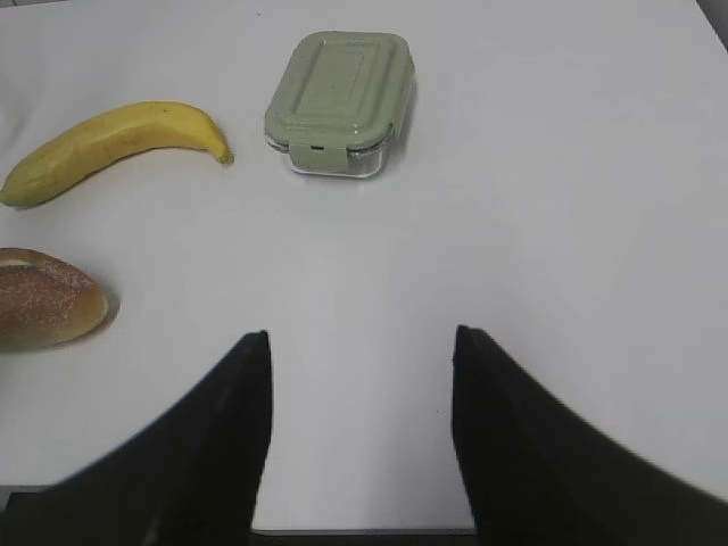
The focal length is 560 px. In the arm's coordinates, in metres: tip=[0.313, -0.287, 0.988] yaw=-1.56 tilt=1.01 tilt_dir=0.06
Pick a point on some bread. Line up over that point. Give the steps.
Bread: at (46, 298)
Spot straight below the gripper: (388, 525)
Error right in the picture: about -0.217 m
Error up in the picture: about 0.133 m
Picture right, in the arm's axes = (cos(yaw), sin(yaw)) = (cos(-1.56), sin(-1.56)) = (0.011, -1.000)
Picture up, in the arm's axes = (-sin(yaw), cos(yaw)) = (1.000, 0.011)
Move = error right * picture right + error up * picture up = -0.217 * (0.011, -1.000) + 0.133 * (1.000, 0.011) = (0.131, 0.218) m
Goal = tip + move = (0.313, -0.287) + (0.131, 0.218) = (0.444, -0.069) m
Distance to move = sqrt(0.131^2 + 0.218^2) = 0.254 m
Already lined up (within 0.02 m)? 0.254 >= 0.02, so no
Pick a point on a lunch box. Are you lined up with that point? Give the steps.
Lunch box: at (339, 102)
Spot straight below the gripper: (388, 525)
Error right in the picture: about -0.026 m
Error up in the picture: about 0.293 m
Picture right, in the arm's axes = (cos(yaw), sin(yaw)) = (cos(-1.56), sin(-1.56)) = (0.011, -1.000)
Picture up, in the arm's axes = (-sin(yaw), cos(yaw)) = (1.000, 0.011)
Move = error right * picture right + error up * picture up = -0.026 * (0.011, -1.000) + 0.293 * (1.000, 0.011) = (0.293, 0.029) m
Goal = tip + move = (0.313, -0.287) + (0.293, 0.029) = (0.606, -0.258) m
Distance to move = sqrt(0.293^2 + 0.029^2) = 0.294 m
Lined up (within 0.02 m)? 0.294 >= 0.02, so no
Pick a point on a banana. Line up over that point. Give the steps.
Banana: at (115, 141)
Spot straight below the gripper: (388, 525)
Error right in the picture: about -0.226 m
Error up in the picture: about 0.306 m
Picture right, in the arm's axes = (cos(yaw), sin(yaw)) = (cos(-1.56), sin(-1.56)) = (0.011, -1.000)
Picture up, in the arm's axes = (-sin(yaw), cos(yaw)) = (1.000, 0.011)
Move = error right * picture right + error up * picture up = -0.226 * (0.011, -1.000) + 0.306 * (1.000, 0.011) = (0.304, 0.229) m
Goal = tip + move = (0.313, -0.287) + (0.304, 0.229) = (0.617, -0.058) m
Distance to move = sqrt(0.304^2 + 0.229^2) = 0.381 m
Already lined up (within 0.02 m)? 0.381 >= 0.02, so no
